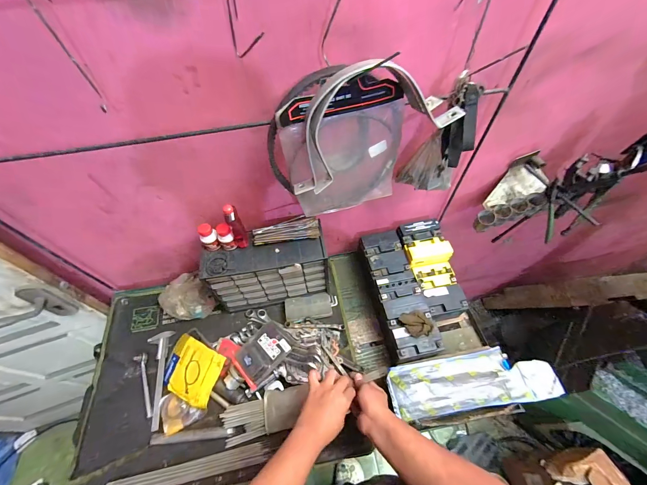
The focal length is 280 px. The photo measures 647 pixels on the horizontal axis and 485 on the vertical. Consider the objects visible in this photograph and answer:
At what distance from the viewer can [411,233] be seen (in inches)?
31.03

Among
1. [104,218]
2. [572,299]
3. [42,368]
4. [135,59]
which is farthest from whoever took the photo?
[572,299]

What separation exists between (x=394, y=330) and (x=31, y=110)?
778mm

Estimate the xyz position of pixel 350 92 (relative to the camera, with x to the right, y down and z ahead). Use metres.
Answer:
(0.043, -0.231, 0.429)

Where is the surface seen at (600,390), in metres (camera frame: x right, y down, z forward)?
(0.837, 0.447, 0.840)

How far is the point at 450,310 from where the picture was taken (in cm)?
72.9

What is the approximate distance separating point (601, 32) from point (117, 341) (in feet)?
4.086

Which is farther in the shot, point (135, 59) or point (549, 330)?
point (549, 330)

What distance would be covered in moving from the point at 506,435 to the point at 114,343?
1527 millimetres

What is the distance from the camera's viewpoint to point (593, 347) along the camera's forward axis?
99.9 cm

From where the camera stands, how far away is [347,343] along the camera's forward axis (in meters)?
0.739

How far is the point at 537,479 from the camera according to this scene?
38.42 inches

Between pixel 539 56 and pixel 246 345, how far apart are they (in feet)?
2.856

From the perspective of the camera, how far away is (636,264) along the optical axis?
142.6cm

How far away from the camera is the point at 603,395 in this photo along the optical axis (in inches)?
32.71

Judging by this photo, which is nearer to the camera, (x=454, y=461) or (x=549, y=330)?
(x=454, y=461)

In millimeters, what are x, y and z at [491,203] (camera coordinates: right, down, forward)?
(442, -102, 732)

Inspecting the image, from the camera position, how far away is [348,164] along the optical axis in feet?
1.795

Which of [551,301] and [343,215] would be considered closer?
[343,215]

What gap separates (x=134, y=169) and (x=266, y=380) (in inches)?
21.78

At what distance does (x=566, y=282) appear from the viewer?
3.595ft

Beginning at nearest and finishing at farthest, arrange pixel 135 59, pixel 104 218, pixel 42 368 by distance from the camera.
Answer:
pixel 135 59 → pixel 104 218 → pixel 42 368

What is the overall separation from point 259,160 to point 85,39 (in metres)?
0.314
